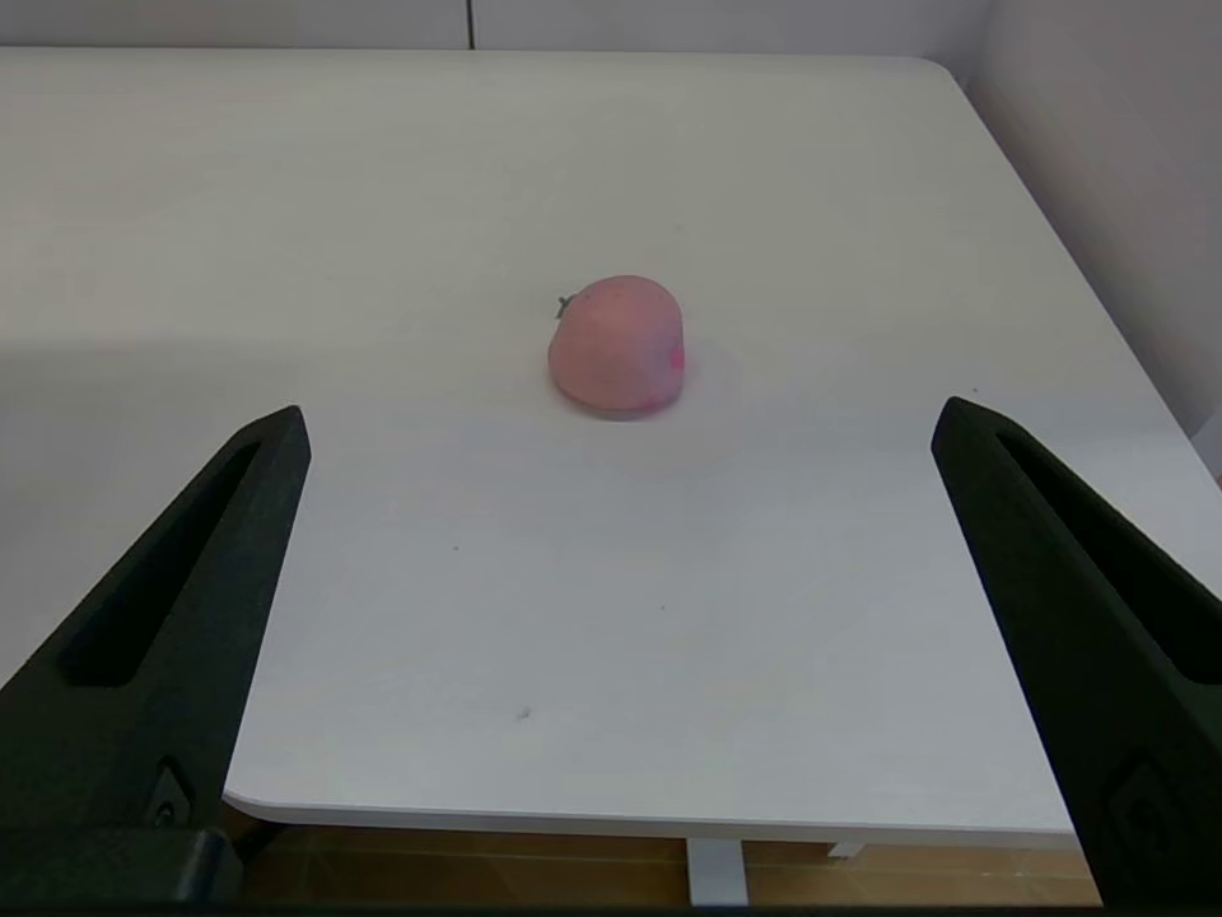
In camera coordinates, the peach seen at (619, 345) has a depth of 343 mm.
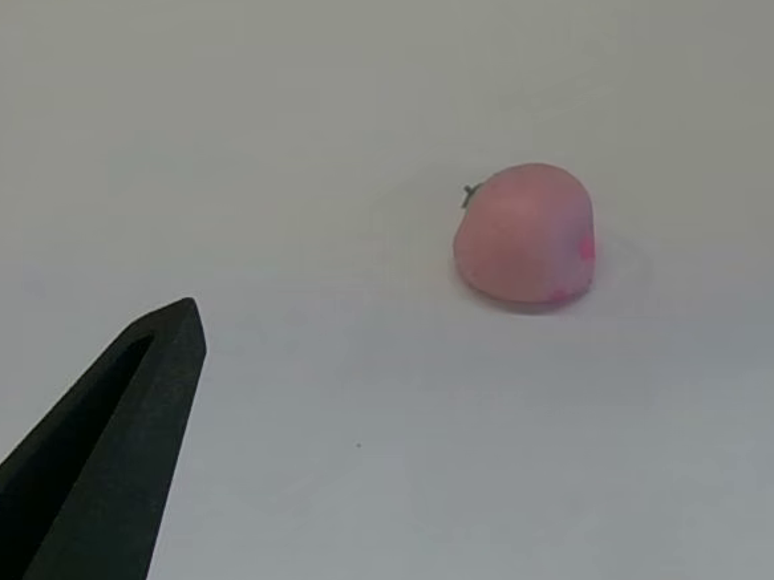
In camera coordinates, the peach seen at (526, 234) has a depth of 344 mm.
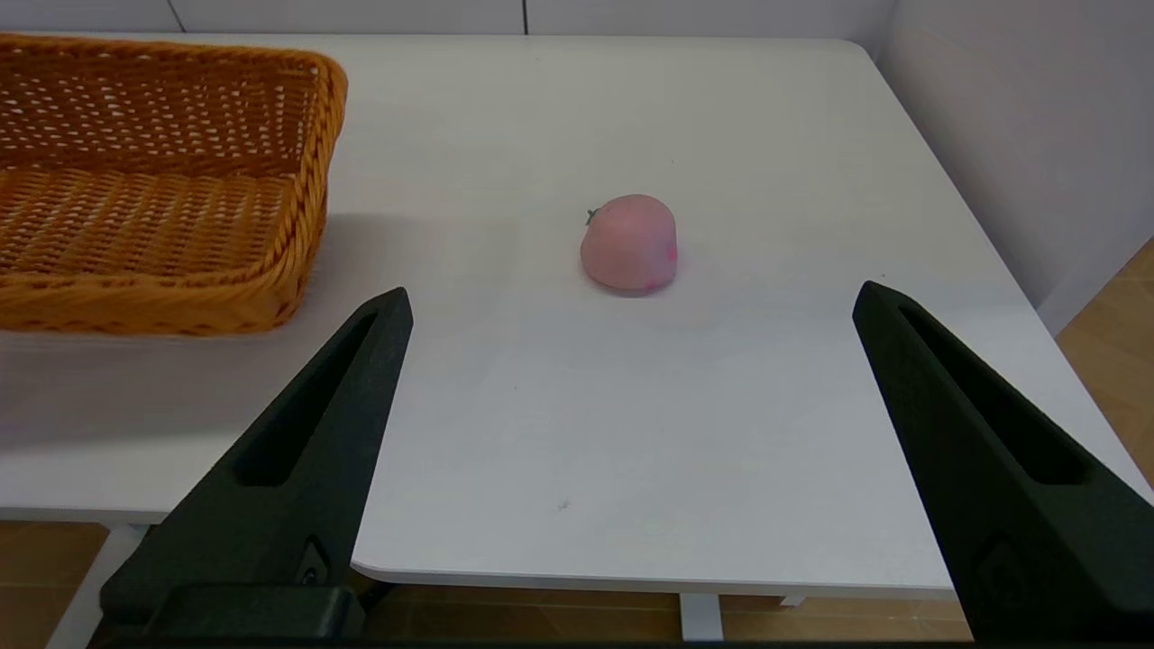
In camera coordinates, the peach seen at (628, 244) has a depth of 343 mm.
